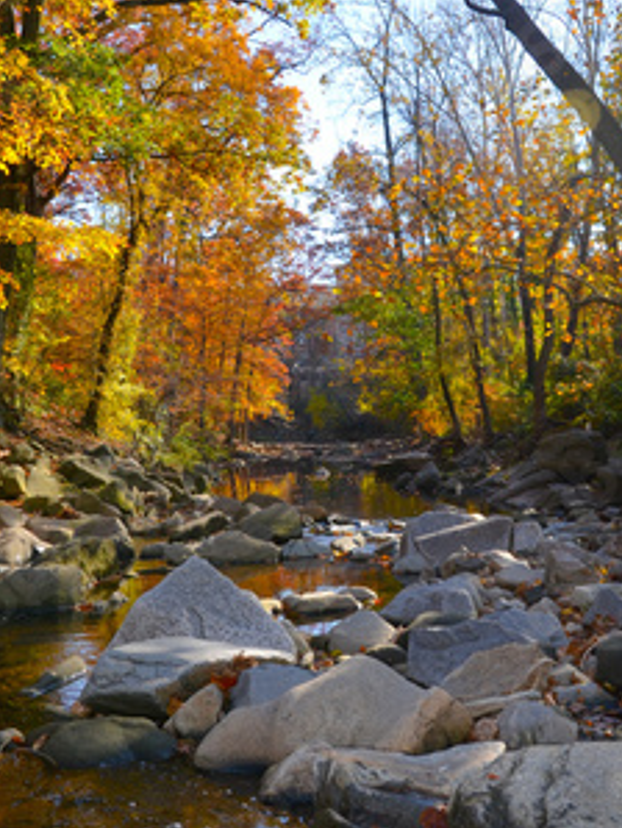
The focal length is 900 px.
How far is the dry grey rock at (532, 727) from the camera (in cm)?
404.7
